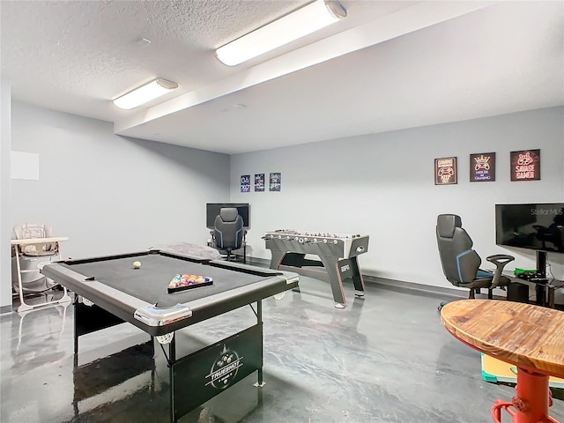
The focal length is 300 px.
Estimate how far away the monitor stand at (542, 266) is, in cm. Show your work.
Edge pixels: (541, 251), (541, 278)
True size: about 30.7 cm
Apparent size = 278 - 251 = 27 px
Depth = focal length * true size / apparent size = 300 * 30.7 / 27 = 341.1 cm
